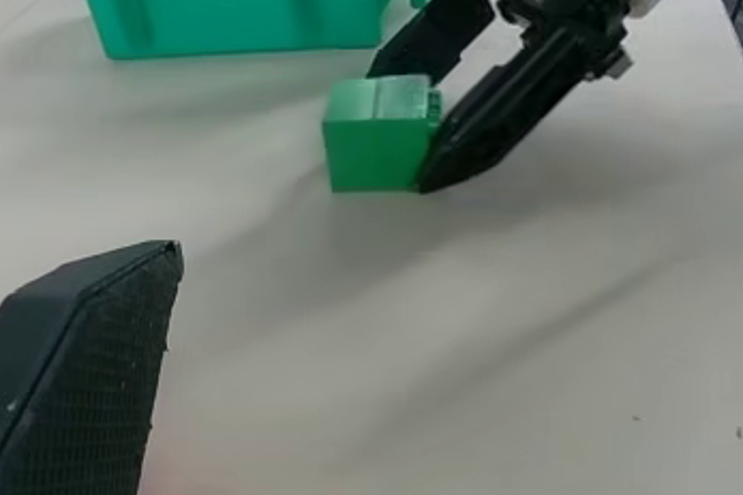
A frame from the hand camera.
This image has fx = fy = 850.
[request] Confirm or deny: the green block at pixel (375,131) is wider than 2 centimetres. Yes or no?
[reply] Yes
